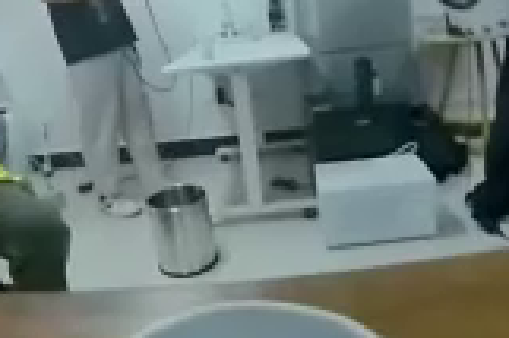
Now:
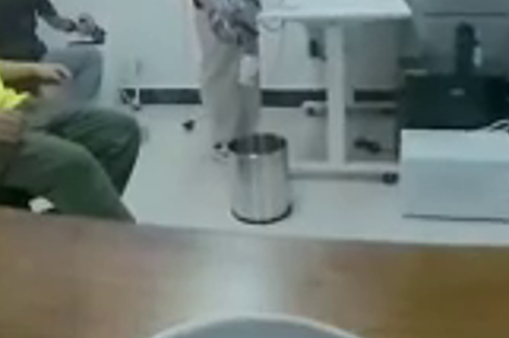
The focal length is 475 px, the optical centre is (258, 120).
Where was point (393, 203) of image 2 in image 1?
[316, 237]
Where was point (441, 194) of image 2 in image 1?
[360, 221]
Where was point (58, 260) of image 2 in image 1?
[8, 328]
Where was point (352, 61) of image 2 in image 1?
[259, 104]
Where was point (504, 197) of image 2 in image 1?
[420, 215]
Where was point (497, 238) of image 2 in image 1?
[420, 255]
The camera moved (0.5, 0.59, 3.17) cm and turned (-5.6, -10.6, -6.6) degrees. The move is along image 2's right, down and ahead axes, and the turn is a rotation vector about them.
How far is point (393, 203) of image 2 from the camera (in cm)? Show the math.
In image 1: (316, 237)
Lens distortion: small
Without the rotation = (316, 237) rotated by (5.6, 10.6, 6.6) degrees = (394, 203)
Parallax in x = 394 − 393 = 1 px, too small to triangulate
Estimated depth ≈ 185.9 cm
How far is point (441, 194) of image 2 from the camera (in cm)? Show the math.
In image 1: (360, 221)
Lens distortion: too large to triangulate
Estimated depth ≈ 169.9 cm
